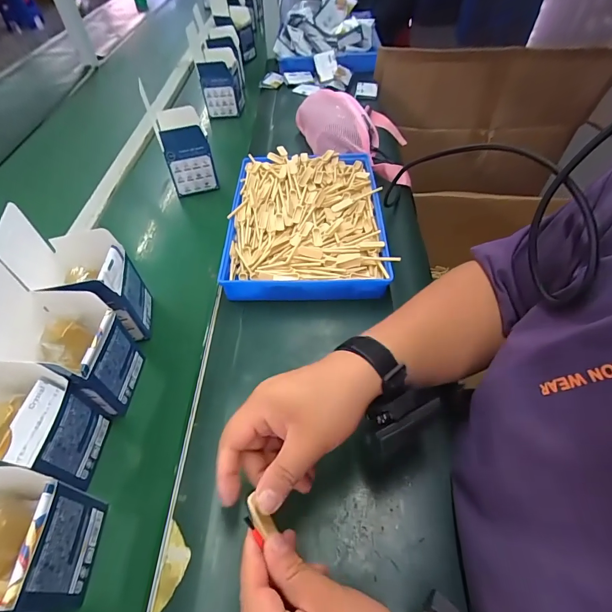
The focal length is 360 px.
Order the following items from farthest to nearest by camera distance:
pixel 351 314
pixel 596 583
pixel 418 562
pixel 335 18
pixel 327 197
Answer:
pixel 335 18, pixel 327 197, pixel 351 314, pixel 418 562, pixel 596 583

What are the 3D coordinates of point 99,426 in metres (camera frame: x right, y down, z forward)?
(-0.225, 0.131, 0.384)

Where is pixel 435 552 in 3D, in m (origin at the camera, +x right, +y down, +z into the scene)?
(0.113, 0.215, 0.320)

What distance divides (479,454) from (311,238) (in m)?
0.351

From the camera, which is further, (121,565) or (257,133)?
(257,133)

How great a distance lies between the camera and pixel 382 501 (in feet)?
1.151

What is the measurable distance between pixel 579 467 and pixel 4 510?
16.11 inches

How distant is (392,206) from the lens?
1.997ft

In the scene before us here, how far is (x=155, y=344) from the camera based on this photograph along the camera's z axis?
0.487 metres

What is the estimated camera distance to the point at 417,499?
0.349 m

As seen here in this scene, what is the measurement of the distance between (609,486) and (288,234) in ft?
1.453

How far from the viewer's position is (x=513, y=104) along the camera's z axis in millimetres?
1011

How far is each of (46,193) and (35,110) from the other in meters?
0.436

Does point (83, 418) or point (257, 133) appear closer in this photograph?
point (83, 418)

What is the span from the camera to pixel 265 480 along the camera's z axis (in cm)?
25.9

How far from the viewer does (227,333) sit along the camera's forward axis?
47.4cm

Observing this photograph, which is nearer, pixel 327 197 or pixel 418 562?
pixel 418 562

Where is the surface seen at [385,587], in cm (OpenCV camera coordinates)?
(6.6, 23.8, 30.7)

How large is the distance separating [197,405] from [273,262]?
0.730ft

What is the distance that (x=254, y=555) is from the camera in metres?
0.250

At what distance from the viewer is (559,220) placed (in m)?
0.299

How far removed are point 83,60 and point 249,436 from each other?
1.282 meters

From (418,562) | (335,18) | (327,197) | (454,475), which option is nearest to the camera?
(418,562)
